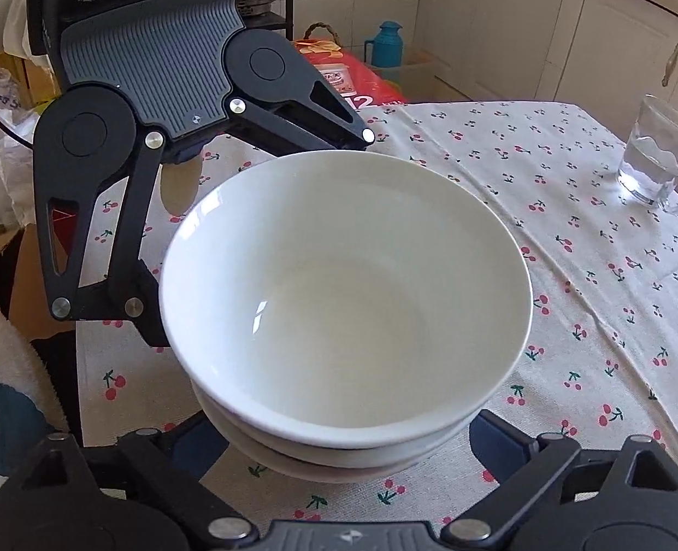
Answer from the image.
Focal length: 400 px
Which has the lower depth value, the spot at <557, 91> or the spot at <378, 13>?

spot at <557, 91>

Tell me how much more distant the spot at <661, 257> is than the spot at <184, 240>. I need it in cm.

15.8

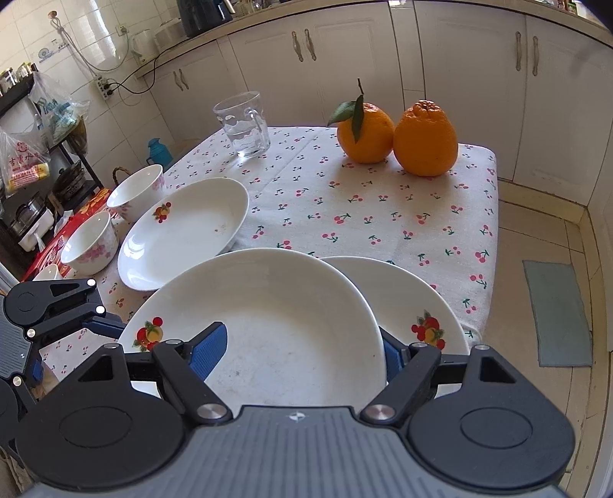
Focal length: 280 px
Which has the lower depth value, the spot at <207, 81> or the spot at <248, 325>?

spot at <248, 325>

Tell me how much more distant the spot at <318, 105> is than the spot at <230, 386>. I need it in cm.

95.7

